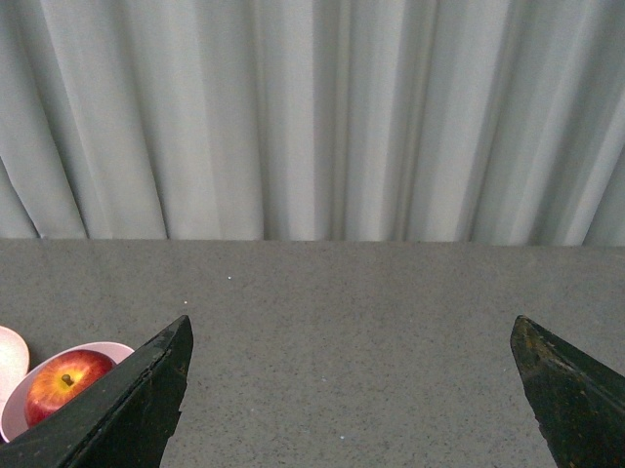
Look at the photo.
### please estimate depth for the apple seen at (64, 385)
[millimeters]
Approximately 342 mm.

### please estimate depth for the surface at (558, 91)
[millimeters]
Approximately 575 mm.

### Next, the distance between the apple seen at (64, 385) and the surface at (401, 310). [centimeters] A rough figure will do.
Approximately 40 cm.

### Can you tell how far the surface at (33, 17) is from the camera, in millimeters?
Approximately 525 mm.

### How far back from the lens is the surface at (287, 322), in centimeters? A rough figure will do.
Approximately 52 cm.

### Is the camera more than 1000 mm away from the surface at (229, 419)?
No.

